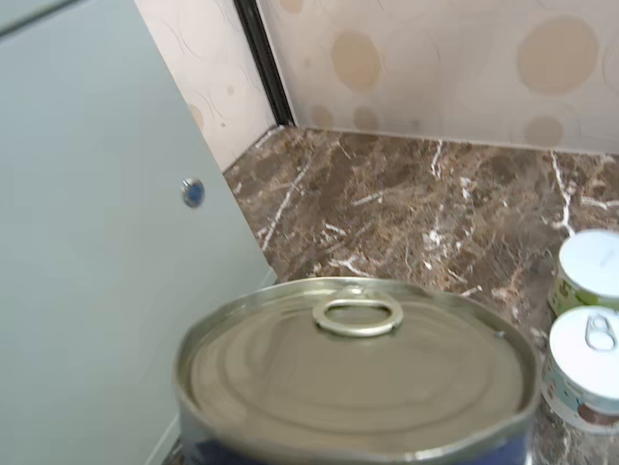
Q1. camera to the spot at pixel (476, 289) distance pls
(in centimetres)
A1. 40.5 cm

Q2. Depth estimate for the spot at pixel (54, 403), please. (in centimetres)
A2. 29.2 cm

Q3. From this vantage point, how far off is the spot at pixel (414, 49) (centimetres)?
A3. 63.4 cm

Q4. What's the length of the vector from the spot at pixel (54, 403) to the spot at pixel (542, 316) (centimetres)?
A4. 43.8 cm

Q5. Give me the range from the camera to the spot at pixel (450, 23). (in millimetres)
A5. 574 mm

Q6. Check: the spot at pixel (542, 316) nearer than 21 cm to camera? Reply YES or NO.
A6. NO

